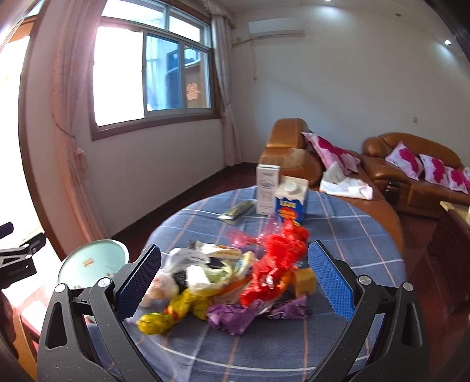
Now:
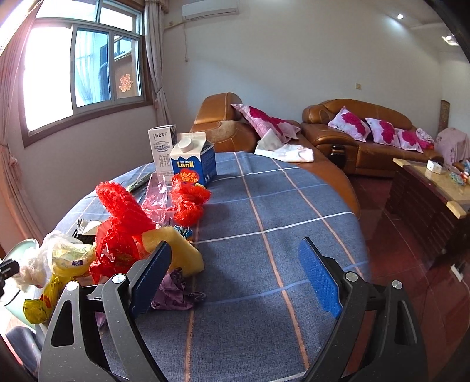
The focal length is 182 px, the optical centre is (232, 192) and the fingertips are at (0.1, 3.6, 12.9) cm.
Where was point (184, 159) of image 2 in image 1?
[288, 200]
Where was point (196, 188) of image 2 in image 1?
[302, 229]
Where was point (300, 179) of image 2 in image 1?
[370, 228]
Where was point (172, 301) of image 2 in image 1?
[297, 313]
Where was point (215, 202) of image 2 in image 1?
[311, 240]
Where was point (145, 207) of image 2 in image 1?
[262, 240]
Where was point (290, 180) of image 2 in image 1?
[363, 228]
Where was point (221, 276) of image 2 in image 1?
[321, 297]
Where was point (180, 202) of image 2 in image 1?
[292, 240]
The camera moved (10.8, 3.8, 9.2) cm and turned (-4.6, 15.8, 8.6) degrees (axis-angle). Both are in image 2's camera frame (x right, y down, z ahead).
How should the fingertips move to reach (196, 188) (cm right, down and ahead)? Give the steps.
Match in image 1: (302, 229)
Lens distortion: too large to triangulate
Depth ≈ 28.9 cm
Right of the camera = (x - centre x) × depth / focal length = (196 - 232) × 28.9 / 182 = -5.7 cm
Down from the camera = (y - centre y) × depth / focal length = (188 - 192) × 28.9 / 182 = -0.6 cm
From the fingertips = (right, down, depth) - fingertips = (-5.7, -0.6, 28.9) - (0.1, 3.6, 12.9) = (-5.8, -4.2, 16.0) cm
Between the fingers? no
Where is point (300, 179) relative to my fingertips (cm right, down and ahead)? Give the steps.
Match in image 1: (370, 228)
Lens distortion: too large to triangulate
Depth ≈ 35.0 cm
Right of the camera ≈ 13.7 cm
Down from the camera ≈ -2.7 cm
From the fingertips = (right, down, depth) - fingertips = (13.7, -2.7, 35.0) - (0.1, 3.6, 12.9) = (13.6, -6.3, 22.1) cm
Between the fingers? no
